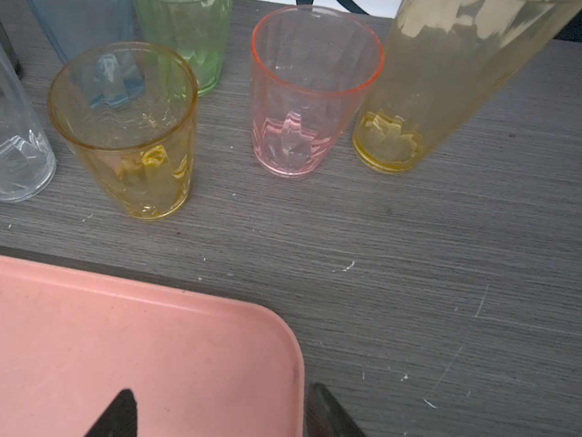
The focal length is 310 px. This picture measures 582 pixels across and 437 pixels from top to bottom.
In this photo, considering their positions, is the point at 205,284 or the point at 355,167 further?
the point at 355,167

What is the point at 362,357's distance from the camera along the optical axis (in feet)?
0.70

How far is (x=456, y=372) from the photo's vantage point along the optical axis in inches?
8.75

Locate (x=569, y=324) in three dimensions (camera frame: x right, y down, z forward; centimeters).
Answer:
(18.6, 6.8, 25.7)

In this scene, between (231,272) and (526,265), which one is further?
(526,265)

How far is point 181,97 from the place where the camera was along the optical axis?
0.19 meters

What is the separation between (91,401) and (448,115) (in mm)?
286

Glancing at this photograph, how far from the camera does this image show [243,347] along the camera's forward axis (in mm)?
194

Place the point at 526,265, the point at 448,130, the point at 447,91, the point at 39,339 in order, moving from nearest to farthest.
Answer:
the point at 39,339
the point at 447,91
the point at 448,130
the point at 526,265

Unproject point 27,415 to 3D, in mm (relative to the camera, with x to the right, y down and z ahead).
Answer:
(-152, 108, 148)

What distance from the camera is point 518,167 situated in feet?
1.05

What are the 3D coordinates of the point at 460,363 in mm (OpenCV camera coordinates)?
(106, 88, 226)

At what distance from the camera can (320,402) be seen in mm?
91

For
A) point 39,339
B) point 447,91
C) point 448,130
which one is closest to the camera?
point 39,339

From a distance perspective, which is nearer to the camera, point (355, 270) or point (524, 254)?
point (355, 270)

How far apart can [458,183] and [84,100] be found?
30.0 cm

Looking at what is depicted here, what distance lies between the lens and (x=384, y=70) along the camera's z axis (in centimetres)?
23.4

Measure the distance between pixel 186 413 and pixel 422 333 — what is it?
16.2cm

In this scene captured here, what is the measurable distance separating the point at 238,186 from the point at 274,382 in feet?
0.46

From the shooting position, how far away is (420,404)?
20.8cm

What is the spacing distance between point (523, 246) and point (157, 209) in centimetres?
28.2

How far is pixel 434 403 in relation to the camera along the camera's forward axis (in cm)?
21.0

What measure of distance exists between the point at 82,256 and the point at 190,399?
4.79 inches
